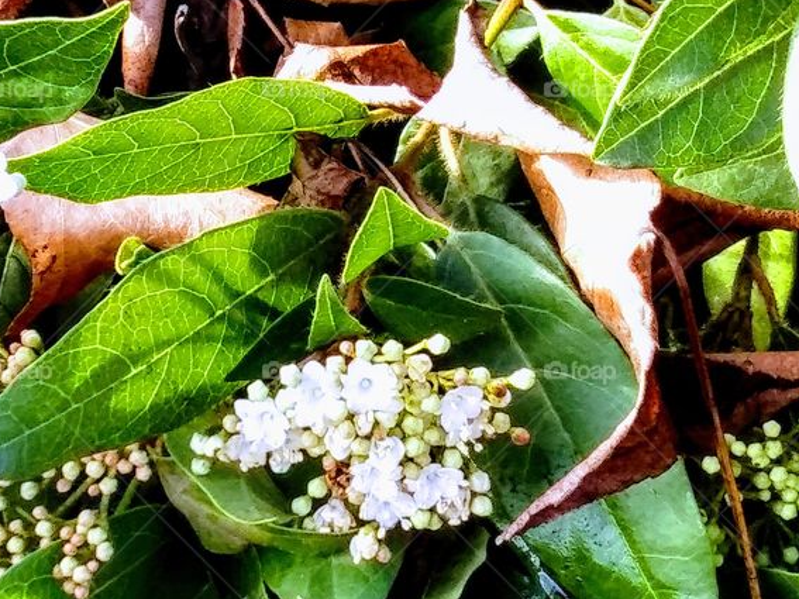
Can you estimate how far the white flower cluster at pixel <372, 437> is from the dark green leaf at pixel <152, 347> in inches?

Approx. 1.8 inches.

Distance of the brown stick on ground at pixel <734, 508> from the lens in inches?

Approx. 14.8 inches.

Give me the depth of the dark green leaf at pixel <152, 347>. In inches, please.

Approx. 14.4 inches.

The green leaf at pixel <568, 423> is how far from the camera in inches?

Approx. 14.6 inches.

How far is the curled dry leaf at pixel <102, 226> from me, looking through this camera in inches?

Approx. 15.7 inches.

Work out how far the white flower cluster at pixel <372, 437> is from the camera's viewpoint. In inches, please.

Approx. 14.5 inches.

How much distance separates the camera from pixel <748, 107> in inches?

Approx. 13.9 inches.

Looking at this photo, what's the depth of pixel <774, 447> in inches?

Approx. 15.1 inches.

